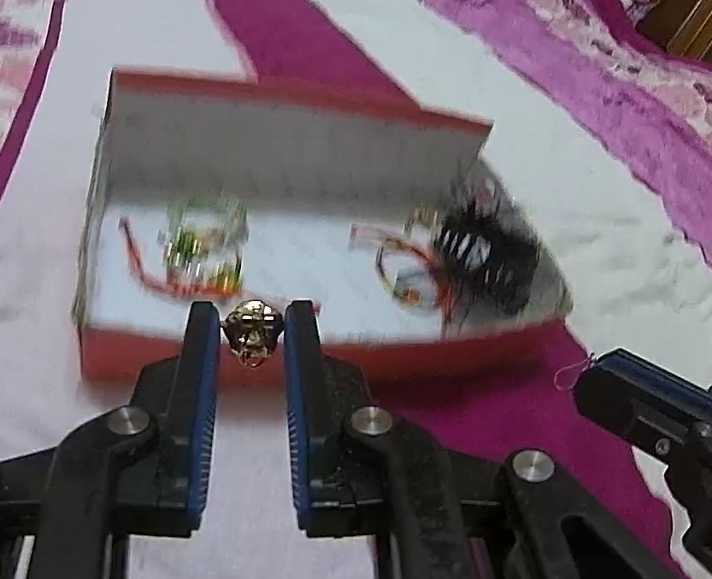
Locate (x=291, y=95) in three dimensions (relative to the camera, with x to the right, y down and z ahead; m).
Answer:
(-0.038, -0.119, 0.307)

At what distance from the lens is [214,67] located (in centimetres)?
47.1

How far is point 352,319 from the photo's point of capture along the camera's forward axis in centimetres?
30.3

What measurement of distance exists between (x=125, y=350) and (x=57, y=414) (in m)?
0.047

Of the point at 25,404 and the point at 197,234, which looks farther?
the point at 197,234

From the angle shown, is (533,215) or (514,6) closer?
(533,215)

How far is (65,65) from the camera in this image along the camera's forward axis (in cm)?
39.4

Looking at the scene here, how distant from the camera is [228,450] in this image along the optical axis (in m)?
0.225

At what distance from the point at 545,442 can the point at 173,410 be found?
0.249 metres

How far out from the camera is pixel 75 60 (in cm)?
41.0

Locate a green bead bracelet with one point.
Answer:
[206, 237]

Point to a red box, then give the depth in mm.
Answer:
[414, 360], 262 mm

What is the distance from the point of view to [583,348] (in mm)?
342

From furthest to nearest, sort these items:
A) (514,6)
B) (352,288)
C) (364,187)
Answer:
(514,6), (364,187), (352,288)

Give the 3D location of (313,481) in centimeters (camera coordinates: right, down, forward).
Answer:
(-0.5, 3.0, 7.8)

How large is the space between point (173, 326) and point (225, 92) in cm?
14.3

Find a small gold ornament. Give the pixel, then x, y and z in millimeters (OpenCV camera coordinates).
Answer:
(253, 335), at (-24, 11, 124)

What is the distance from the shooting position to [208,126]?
308 millimetres

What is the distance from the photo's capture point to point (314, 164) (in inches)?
14.01

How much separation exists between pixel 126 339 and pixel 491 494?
0.553 feet
